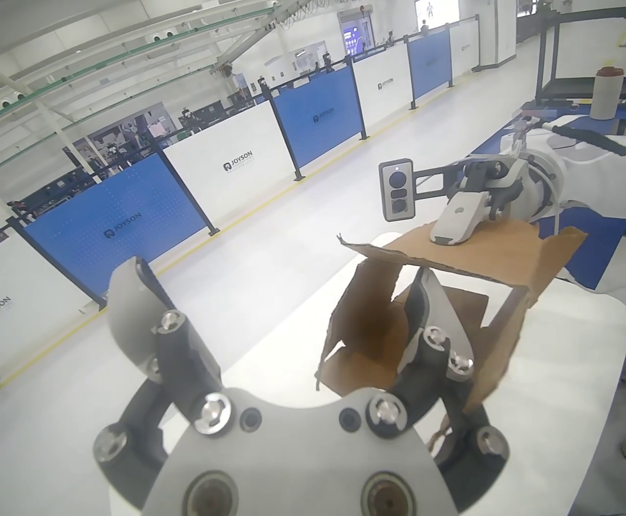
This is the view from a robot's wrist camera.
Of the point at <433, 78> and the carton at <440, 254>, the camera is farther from the point at <433, 78>.
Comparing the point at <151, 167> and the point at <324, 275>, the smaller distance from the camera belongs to the point at <324, 275>.
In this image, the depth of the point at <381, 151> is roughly 3.19 meters.
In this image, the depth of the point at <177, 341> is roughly 0.07 meters.
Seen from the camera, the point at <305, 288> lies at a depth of 1.74 meters.
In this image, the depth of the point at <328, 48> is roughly 4.75 meters.
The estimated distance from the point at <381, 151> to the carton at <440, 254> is 3.51 meters.
